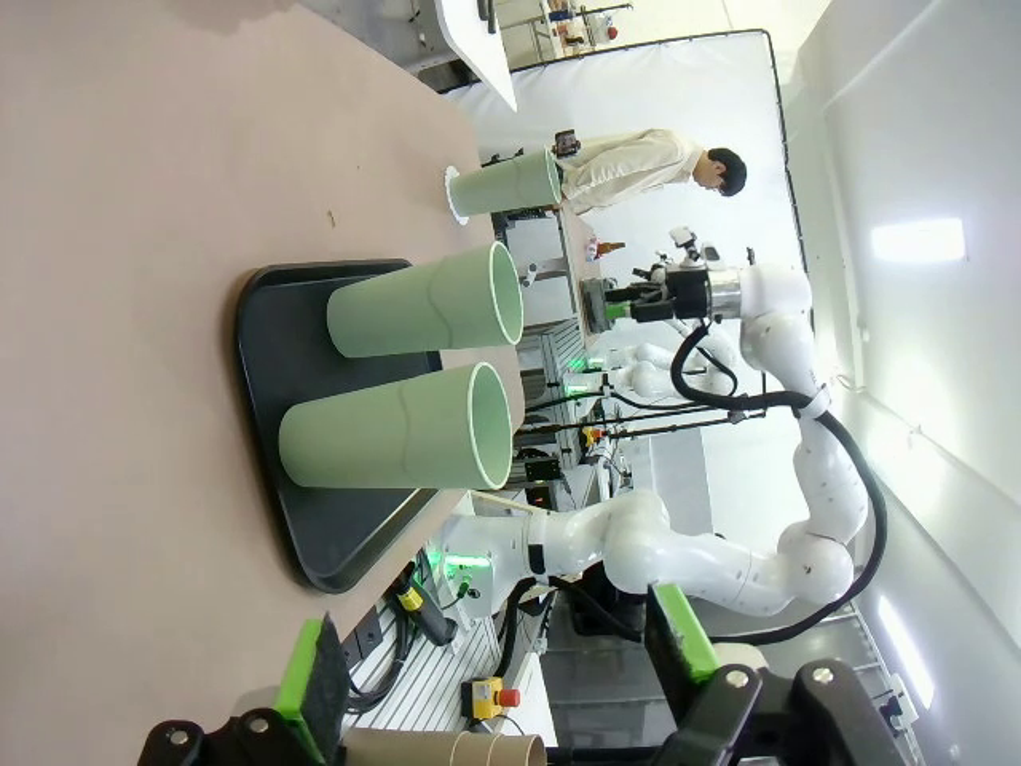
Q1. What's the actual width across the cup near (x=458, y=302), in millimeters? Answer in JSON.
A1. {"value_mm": 67}

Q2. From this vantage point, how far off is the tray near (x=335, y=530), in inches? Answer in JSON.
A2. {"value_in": 18.1}

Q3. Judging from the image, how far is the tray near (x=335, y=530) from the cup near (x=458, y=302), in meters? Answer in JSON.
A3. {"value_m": 0.213}

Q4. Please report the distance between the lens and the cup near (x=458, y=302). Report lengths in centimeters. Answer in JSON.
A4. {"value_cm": 42.2}

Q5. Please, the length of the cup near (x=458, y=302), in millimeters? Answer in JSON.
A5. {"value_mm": 168}

